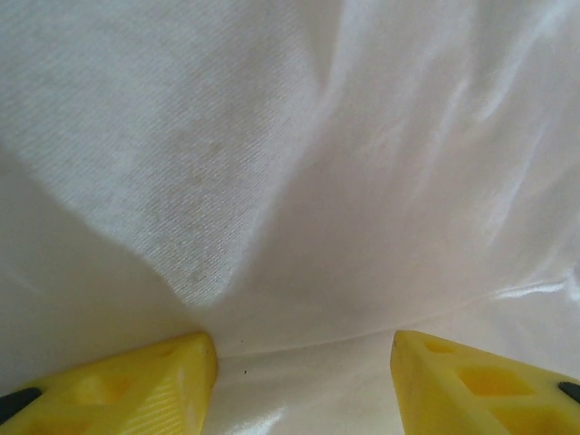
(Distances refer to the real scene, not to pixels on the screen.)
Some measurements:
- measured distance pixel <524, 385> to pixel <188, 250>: 0.070 m
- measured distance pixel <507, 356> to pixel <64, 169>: 0.168 m
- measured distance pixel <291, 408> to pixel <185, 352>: 0.043 m
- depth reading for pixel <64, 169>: 0.065 m
